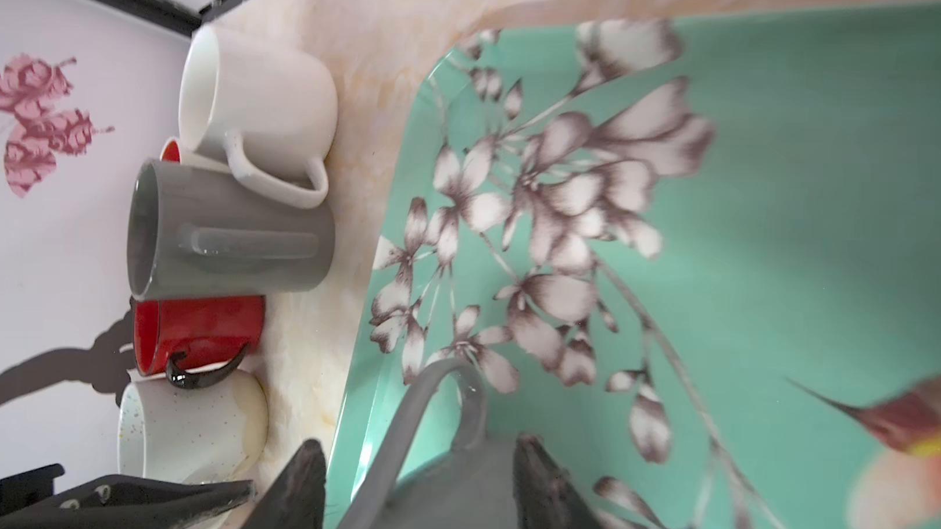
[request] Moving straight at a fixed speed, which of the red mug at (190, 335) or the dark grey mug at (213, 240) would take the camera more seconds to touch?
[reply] The red mug
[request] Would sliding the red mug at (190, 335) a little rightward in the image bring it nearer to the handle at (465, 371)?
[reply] Yes
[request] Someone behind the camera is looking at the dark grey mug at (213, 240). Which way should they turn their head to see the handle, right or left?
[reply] Right
